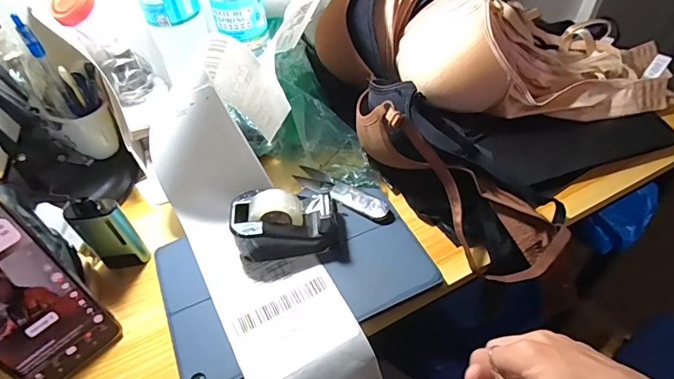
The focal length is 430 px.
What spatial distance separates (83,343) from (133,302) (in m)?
0.06

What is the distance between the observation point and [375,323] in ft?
1.25

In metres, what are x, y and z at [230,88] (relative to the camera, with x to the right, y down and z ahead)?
(-0.112, -0.106, 0.454)

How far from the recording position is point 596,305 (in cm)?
98.1

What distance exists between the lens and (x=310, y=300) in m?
0.39

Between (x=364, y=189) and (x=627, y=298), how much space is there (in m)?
1.00

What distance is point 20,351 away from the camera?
336 mm

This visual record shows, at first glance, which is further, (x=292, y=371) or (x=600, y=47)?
(x=600, y=47)

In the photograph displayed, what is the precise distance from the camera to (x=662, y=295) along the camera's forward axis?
107.0cm

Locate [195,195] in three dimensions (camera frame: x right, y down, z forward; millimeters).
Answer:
(-143, 6, 440)

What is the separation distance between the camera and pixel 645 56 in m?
0.57

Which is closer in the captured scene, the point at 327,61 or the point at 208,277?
the point at 208,277

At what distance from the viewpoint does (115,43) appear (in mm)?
460

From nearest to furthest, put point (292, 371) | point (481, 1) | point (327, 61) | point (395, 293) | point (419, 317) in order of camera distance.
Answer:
point (292, 371)
point (395, 293)
point (481, 1)
point (327, 61)
point (419, 317)

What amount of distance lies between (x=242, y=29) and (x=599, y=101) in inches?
16.75

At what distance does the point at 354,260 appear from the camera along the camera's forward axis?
1.360 ft

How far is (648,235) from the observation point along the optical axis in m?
1.08

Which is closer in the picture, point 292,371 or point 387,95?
point 292,371

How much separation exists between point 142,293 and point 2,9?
0.31 meters

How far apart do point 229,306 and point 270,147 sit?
18.7 cm

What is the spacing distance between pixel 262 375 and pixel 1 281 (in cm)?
20.4

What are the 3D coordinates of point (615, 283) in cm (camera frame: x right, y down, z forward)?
(72.2, 24.2, 112.3)

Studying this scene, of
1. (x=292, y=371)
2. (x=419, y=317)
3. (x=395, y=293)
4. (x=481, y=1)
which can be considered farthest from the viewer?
(x=419, y=317)
